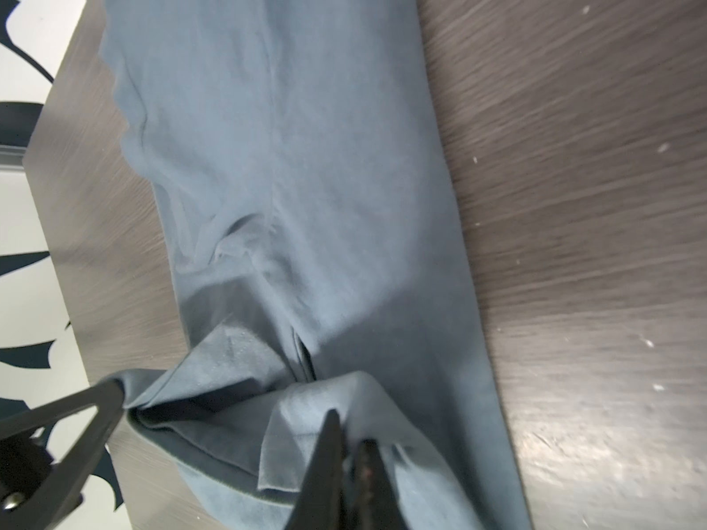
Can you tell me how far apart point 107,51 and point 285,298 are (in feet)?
0.810

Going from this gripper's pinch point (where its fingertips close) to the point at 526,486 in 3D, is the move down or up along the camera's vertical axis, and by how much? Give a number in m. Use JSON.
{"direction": "down", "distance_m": 0.036}

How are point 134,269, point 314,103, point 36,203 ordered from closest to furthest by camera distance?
1. point 314,103
2. point 134,269
3. point 36,203

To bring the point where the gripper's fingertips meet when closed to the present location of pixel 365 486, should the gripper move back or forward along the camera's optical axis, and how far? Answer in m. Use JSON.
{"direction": "back", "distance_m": 0.026}

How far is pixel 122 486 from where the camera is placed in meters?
0.475

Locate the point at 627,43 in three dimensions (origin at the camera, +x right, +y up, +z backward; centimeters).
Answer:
(8.2, 6.2, -8.7)

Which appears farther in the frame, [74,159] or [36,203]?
[36,203]

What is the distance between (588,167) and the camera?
0.096 meters

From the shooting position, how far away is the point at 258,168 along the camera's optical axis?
0.526 feet

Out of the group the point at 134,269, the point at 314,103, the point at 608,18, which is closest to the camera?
the point at 608,18

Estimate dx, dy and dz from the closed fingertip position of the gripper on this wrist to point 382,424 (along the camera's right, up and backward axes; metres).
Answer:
(0.009, 0.001, -0.006)

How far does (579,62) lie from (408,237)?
76 mm

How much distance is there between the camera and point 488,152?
0.366 ft

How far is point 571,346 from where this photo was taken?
0.349ft

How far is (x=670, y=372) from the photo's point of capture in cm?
9.3

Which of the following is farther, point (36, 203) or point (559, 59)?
point (36, 203)

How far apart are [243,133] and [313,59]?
56mm

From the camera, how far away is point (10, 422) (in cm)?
18.2

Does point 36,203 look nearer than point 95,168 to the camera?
No

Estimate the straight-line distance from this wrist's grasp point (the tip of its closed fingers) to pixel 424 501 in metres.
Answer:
0.059

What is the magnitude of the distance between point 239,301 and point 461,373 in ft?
0.464

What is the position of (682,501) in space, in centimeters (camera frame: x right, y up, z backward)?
(11.0, -7.4, -9.6)

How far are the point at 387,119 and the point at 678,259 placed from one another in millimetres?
106

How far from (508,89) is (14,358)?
28.48 inches

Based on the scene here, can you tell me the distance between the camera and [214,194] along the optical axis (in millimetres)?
189

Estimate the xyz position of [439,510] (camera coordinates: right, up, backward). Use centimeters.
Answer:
(3.6, -9.7, -12.3)

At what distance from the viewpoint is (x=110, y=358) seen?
0.400m
